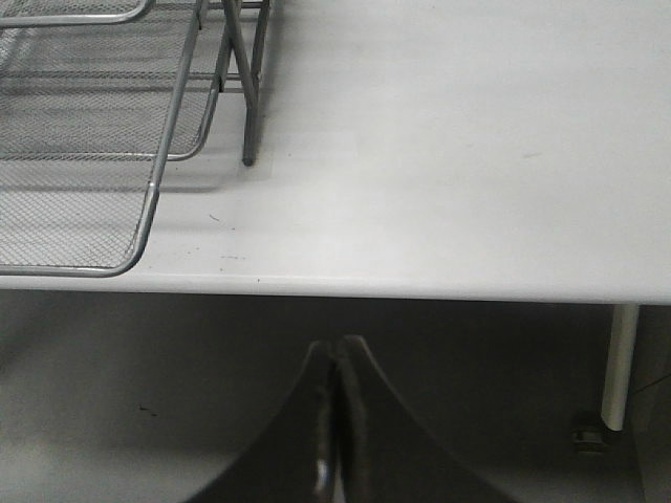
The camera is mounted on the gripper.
Quick sanity check: pixel (574, 395) more than 50 centimetres out from the camera? Return a boolean.
True
Checking: how far is pixel (131, 341) from my camera right now? Answer in centimetres. Digits only.
112.9
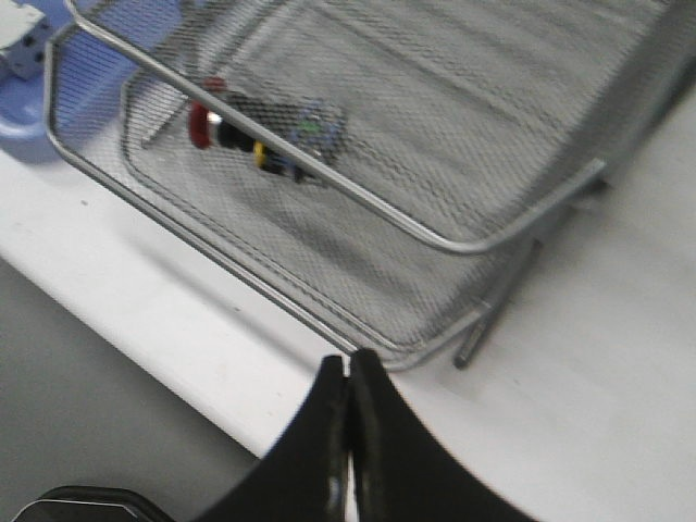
Quick sanity check: pixel (606, 434) more than 50 centimetres out from the camera? Return a boolean.
False
Checking: how far is pixel (579, 347) from my camera right now? Answer in centimetres. Digits only.
34.6
